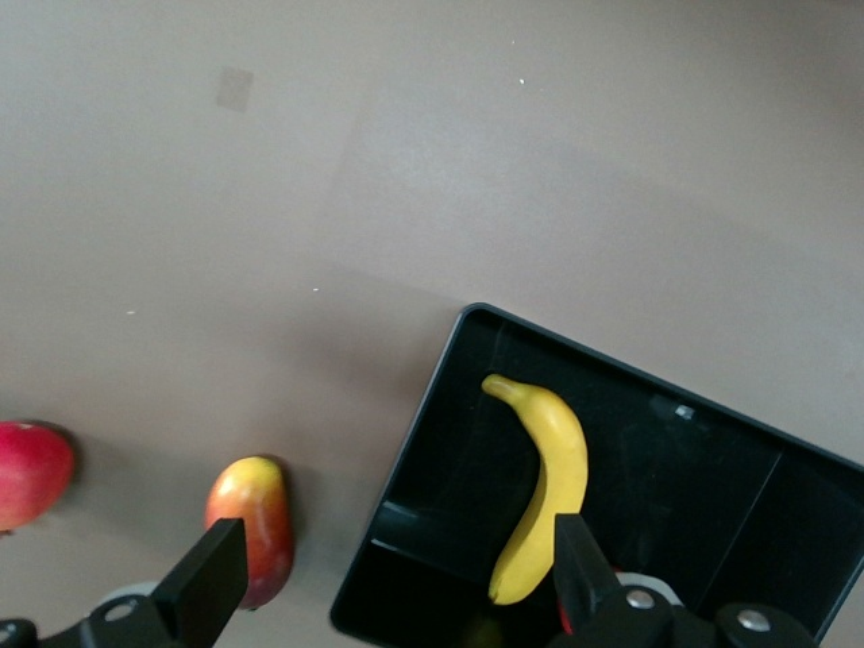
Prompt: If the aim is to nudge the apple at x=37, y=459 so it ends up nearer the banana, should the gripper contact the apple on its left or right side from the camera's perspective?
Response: left

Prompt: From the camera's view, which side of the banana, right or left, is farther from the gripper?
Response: right

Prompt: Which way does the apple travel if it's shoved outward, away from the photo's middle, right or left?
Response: left

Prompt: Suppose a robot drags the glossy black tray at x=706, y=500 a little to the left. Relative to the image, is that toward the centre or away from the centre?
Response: toward the centre

